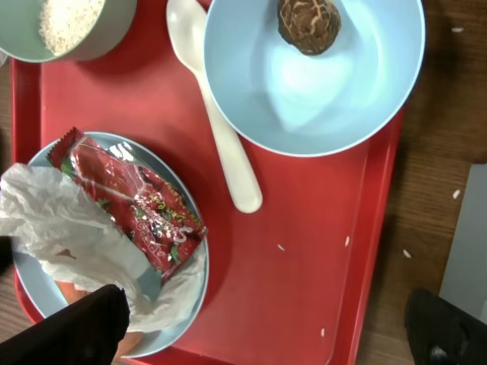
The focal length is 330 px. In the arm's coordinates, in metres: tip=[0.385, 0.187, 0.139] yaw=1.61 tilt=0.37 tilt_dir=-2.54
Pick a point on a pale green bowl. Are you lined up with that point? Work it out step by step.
Pale green bowl: pixel (6, 16)
Going straight down, the gripper lands at: (306, 208)
Error right in the image ≈ -0.219 m
Error up in the image ≈ 0.138 m
Image right, in the arm's axes = (cos(yaw), sin(yaw)) = (cos(1.61), sin(1.61)) = (-0.039, 0.999)
Image up, in the arm's axes = (-sin(yaw), cos(yaw)) = (-0.999, -0.039)
Move = error right × image right + error up × image up = -0.219 × (-0.039, 0.999) + 0.138 × (-0.999, -0.039) = (-0.129, -0.224) m
Goal = tip + move = (0.385, 0.187) + (-0.129, -0.224) = (0.256, -0.037) m
Distance to move = √((-0.129)² + (-0.224)²) = 0.258 m
Lined up (within 0.02 m)? 0.258 ≥ 0.02, so no
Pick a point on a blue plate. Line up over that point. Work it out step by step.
Blue plate: pixel (42, 290)
Going straight down, the gripper lands at: (306, 208)
Error right in the image ≈ -0.229 m
Error up in the image ≈ -0.084 m
Image right, in the arm's axes = (cos(yaw), sin(yaw)) = (cos(1.61), sin(1.61)) = (-0.039, 0.999)
Image up, in the arm's axes = (-sin(yaw), cos(yaw)) = (-0.999, -0.039)
Move = error right × image right + error up × image up = -0.229 × (-0.039, 0.999) + (-0.084) × (-0.999, -0.039) = (0.093, -0.225) m
Goal = tip + move = (0.385, 0.187) + (0.093, -0.225) = (0.478, -0.038) m
Distance to move = √(0.093² + (-0.225)²) = 0.243 m
Lined up already (within 0.02 m)? 0.243 ≥ 0.02, so no
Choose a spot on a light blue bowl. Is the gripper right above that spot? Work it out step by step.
Light blue bowl: pixel (305, 104)
Going straight down, the gripper lands at: (306, 208)
Error right in the image ≈ -0.001 m
Error up in the image ≈ 0.072 m
Image right, in the arm's axes = (cos(yaw), sin(yaw)) = (cos(1.61), sin(1.61)) = (-0.039, 0.999)
Image up, in the arm's axes = (-sin(yaw), cos(yaw)) = (-0.999, -0.039)
Move = error right × image right + error up × image up = -0.001 × (-0.039, 0.999) + 0.072 × (-0.999, -0.039) = (-0.072, -0.004) m
Goal = tip + move = (0.385, 0.187) + (-0.072, -0.004) = (0.313, 0.183) m
Distance to move = √((-0.072)² + (-0.004)²) = 0.072 m
Lined up (within 0.02 m)? 0.072 ≥ 0.02, so no
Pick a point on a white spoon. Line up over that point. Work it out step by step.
White spoon: pixel (187, 14)
Going straight down, the gripper lands at: (306, 208)
Error right in the image ≈ -0.083 m
Error up in the image ≈ 0.134 m
Image right, in the arm's axes = (cos(yaw), sin(yaw)) = (cos(1.61), sin(1.61)) = (-0.039, 0.999)
Image up, in the arm's axes = (-sin(yaw), cos(yaw)) = (-0.999, -0.039)
Move = error right × image right + error up × image up = -0.083 × (-0.039, 0.999) + 0.134 × (-0.999, -0.039) = (-0.131, -0.088) m
Goal = tip + move = (0.385, 0.187) + (-0.131, -0.088) = (0.254, 0.099) m
Distance to move = √((-0.131)² + (-0.088)²) = 0.158 m
Lined up already (within 0.02 m)? 0.158 ≥ 0.02, so no
